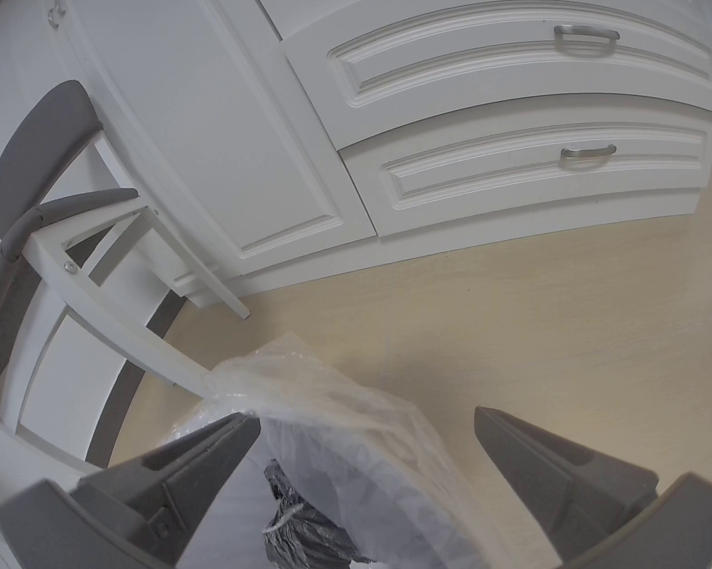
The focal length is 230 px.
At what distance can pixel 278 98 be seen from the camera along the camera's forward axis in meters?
0.29

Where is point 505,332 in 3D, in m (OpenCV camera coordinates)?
(0.221, 0.069, 0.301)

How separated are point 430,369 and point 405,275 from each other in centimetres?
21.2

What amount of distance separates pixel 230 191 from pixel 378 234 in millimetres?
315

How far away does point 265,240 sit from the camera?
514mm

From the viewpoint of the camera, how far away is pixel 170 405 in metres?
0.51

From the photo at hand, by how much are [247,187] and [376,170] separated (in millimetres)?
249

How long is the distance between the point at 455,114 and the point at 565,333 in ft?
1.13

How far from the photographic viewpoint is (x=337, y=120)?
29.9cm

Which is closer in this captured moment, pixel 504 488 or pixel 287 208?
pixel 504 488

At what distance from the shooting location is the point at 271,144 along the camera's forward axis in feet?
1.14

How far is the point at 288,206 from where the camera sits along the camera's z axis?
1.439 feet

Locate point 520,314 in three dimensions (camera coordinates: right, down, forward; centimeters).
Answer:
(25.2, 4.3, 30.8)

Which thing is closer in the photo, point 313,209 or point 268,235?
point 313,209

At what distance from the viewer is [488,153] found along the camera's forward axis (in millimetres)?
301

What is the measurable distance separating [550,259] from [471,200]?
182 mm

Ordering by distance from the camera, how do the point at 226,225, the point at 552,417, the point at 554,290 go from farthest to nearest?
the point at 226,225
the point at 554,290
the point at 552,417

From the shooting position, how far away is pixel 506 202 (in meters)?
0.35

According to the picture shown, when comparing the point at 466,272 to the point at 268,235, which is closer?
the point at 466,272

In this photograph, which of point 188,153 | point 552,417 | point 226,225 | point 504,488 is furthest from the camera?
point 226,225

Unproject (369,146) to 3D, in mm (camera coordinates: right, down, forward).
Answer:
(21, -213, 330)

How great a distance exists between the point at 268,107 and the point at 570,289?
55.6 cm

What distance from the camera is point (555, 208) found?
33.5 cm
